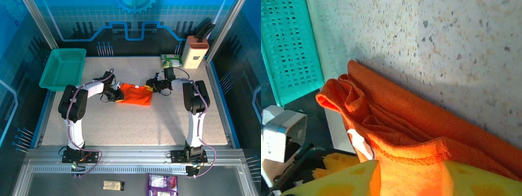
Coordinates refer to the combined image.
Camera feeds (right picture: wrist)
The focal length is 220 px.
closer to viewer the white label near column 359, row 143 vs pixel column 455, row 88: Pixel column 455, row 88.
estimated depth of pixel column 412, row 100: 135 mm.
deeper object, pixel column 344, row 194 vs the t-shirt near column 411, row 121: The t-shirt near column 411, row 121.
